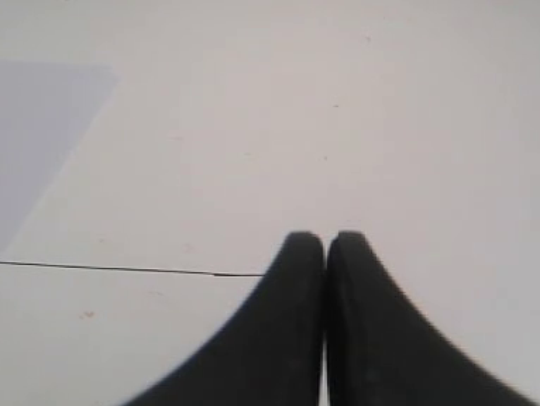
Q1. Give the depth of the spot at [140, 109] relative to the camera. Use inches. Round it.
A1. Looks like 19 in.

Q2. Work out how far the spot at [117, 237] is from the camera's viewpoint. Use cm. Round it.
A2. I'd estimate 38 cm.

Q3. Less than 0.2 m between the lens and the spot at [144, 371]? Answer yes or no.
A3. no

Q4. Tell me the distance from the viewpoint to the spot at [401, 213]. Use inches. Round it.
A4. It's about 15 in away.

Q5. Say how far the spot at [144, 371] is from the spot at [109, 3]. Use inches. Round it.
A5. It's about 15 in.

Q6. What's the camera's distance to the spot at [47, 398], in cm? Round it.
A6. 31 cm or so.

